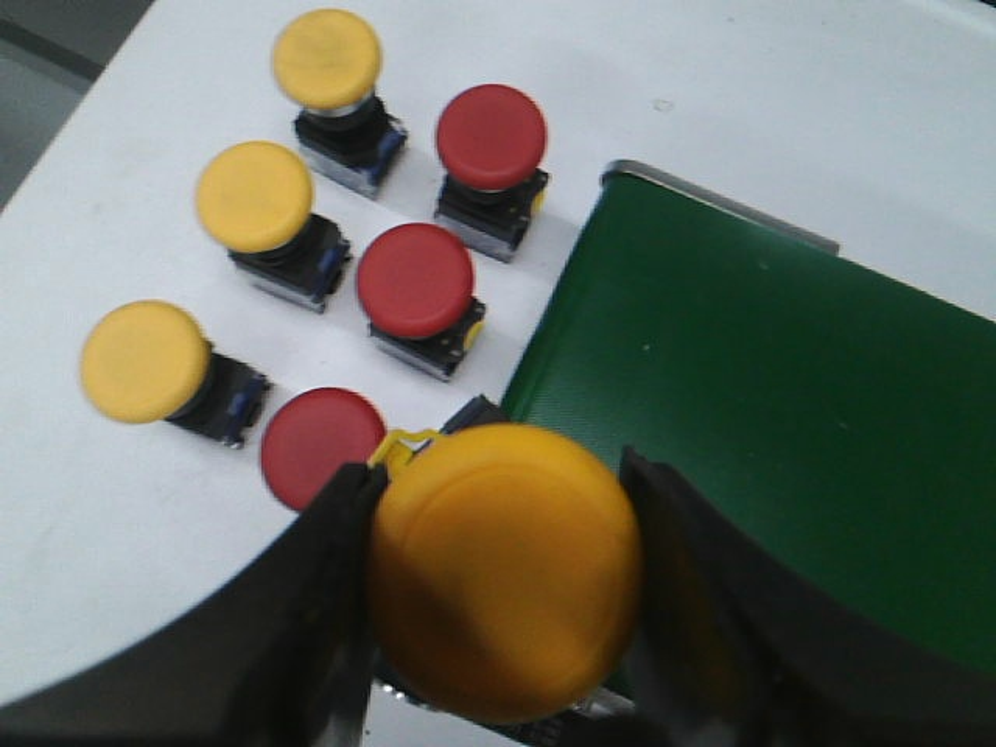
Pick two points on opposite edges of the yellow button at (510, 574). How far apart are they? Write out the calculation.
Physical size ≈ 3.8 cm
Edges: (368, 574), (640, 574)
Apparent size = 640 - 368 = 272 px
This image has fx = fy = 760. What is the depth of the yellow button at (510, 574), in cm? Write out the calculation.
Depth = focal length · physical size / apparent size = 760 · 3.8 / 272 = 10.6 cm
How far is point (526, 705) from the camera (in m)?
0.101
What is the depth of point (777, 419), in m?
0.237
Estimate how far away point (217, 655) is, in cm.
6.6
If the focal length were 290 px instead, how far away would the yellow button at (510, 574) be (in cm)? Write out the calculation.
Depth = focal length · physical size / apparent size = 290 · 3.8 / 272 = 4.1 cm
